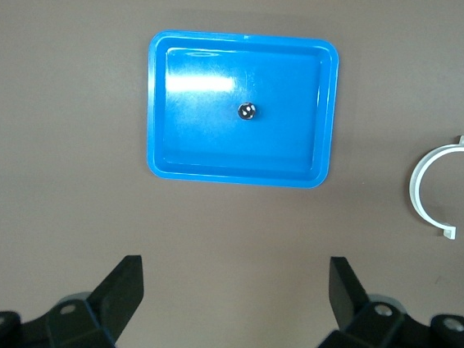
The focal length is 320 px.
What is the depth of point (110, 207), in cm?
62.4
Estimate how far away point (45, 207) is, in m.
0.625
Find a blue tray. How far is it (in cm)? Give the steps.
Position in the image: (196, 147)
Endpoints: (147, 102), (334, 115)
Span in the image = sqrt((334 - 147)^2 + (115 - 102)^2) = 187 px
Actual span: about 33.5 cm
Depth = focal length * actual span / span in the image = 320 * 33.5 / 187 = 57.3 cm
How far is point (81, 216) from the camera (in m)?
0.627
